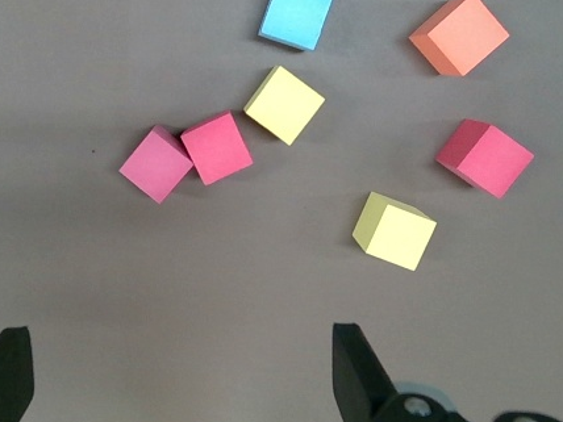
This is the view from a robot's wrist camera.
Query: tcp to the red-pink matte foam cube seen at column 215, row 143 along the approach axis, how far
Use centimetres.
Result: Approx. 39.3 centimetres.
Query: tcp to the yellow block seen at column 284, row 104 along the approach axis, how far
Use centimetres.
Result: Approx. 39.0 centimetres.
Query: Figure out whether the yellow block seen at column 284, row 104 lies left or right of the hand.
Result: Right.
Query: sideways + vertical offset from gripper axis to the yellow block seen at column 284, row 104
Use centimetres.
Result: Right by 8.8 centimetres and up by 6.3 centimetres.
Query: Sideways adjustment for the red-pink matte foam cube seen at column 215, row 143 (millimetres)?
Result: Right by 13 millimetres.
